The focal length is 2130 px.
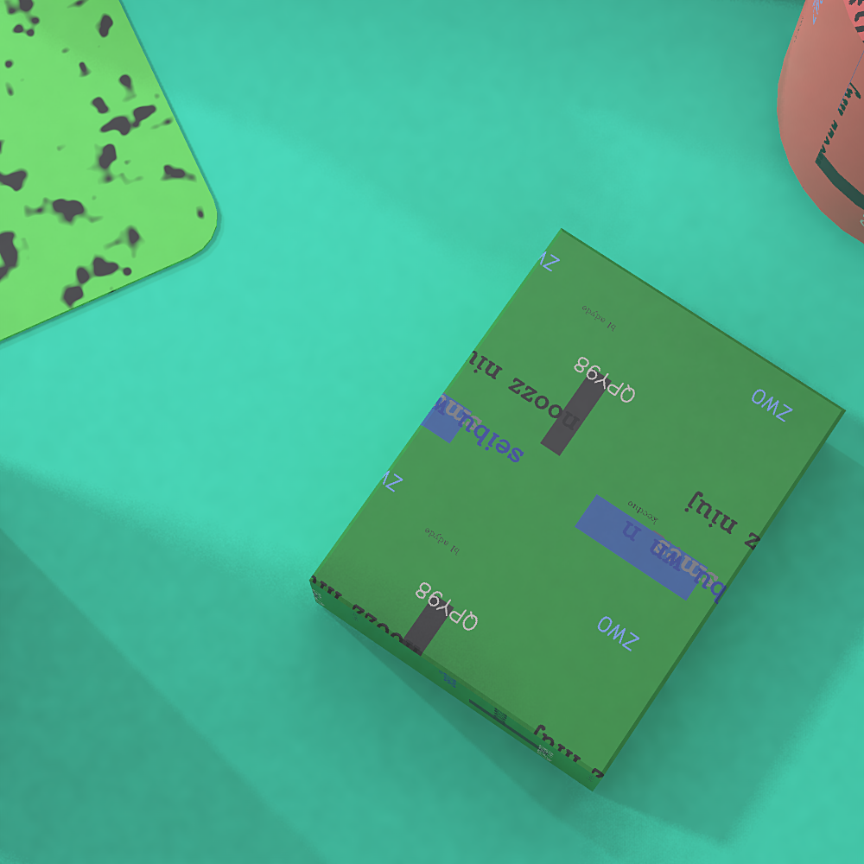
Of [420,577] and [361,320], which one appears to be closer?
[420,577]

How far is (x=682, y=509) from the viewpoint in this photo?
43.6cm

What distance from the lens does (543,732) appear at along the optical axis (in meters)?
0.424

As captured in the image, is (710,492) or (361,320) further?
(361,320)

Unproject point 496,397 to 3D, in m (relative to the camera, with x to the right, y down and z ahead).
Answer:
(0.013, -0.007, 0.442)

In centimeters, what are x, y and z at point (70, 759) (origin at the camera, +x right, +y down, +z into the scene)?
(-7.6, 6.9, 44.9)

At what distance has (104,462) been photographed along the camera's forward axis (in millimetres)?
465

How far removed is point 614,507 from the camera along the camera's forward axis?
43.6cm

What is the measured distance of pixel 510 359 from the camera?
0.444m

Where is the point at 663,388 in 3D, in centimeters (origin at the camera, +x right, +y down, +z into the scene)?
(4.8, -0.9, 44.2)

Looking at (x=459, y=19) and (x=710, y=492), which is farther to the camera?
(x=459, y=19)

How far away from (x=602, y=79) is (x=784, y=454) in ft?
0.343

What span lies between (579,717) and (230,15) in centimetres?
18.4

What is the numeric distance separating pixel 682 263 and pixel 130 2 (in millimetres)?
142

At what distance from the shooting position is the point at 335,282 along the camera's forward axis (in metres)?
0.476

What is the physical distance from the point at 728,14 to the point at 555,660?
6.41 inches

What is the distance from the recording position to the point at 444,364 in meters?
0.471

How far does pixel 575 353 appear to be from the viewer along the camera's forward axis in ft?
1.458

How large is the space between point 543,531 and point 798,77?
0.368 ft

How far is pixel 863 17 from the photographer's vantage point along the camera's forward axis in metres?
0.405

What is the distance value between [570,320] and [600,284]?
0.40 inches
